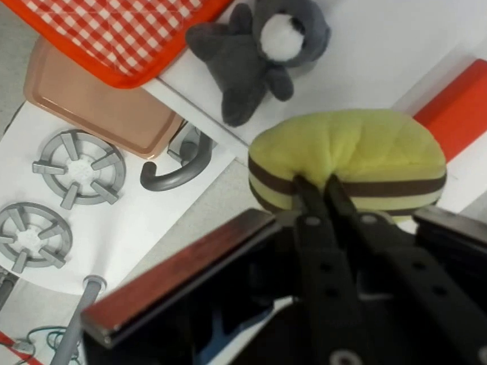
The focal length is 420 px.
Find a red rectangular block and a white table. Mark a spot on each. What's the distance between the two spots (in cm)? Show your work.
Red rectangular block: at (469, 110), depth: about 21.9 cm
White table: at (379, 43), depth: about 21.7 cm
Difference in the image plane: about 6.0 cm
Depth difference = 21.9 - 21.7 = 0.2 cm
Straight-line distance = sqrt(difference in the image plane^2 + depth difference^2) = sqrt(6.0^2 + 0.2^2) = 6.0 cm
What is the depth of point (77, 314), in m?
0.690
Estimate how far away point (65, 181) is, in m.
0.661
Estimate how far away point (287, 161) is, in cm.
16.2
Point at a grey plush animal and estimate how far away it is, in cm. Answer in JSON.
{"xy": [239, 68], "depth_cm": 18.8}
